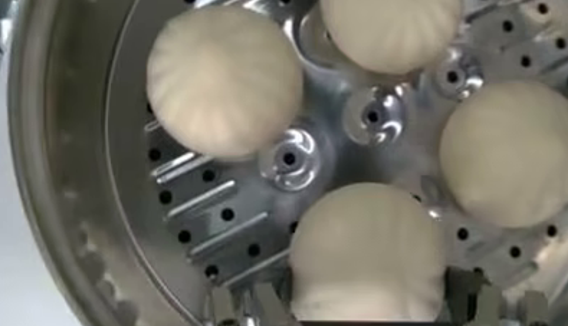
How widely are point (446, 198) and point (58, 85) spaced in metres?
0.195

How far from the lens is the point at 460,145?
227mm

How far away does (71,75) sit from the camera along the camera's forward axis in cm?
22.2

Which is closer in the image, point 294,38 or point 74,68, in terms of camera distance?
point 74,68

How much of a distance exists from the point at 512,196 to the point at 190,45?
165mm

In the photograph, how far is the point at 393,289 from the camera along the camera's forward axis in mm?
214

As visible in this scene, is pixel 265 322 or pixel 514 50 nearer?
pixel 265 322

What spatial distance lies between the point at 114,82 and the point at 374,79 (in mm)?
136

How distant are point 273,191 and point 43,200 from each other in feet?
0.350

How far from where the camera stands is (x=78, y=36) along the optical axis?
22.2 cm

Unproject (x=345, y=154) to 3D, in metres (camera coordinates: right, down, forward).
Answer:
(0.034, -0.005, 0.254)

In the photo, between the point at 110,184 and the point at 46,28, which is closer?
the point at 46,28

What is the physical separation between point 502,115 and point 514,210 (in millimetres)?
47

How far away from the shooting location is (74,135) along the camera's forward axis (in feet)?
0.733

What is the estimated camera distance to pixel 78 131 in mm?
228

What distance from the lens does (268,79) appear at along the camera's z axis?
0.219 m

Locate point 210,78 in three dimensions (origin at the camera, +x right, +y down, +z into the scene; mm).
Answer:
(-31, -37, 214)

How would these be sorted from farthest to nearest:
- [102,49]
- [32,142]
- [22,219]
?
1. [22,219]
2. [102,49]
3. [32,142]

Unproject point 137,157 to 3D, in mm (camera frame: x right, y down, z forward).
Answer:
(-75, -3, 257)

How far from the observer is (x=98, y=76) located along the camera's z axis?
245 mm

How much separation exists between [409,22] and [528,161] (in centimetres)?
8.7

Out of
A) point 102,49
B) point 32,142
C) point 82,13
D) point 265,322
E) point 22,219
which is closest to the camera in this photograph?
point 265,322

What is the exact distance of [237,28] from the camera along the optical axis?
0.220 meters
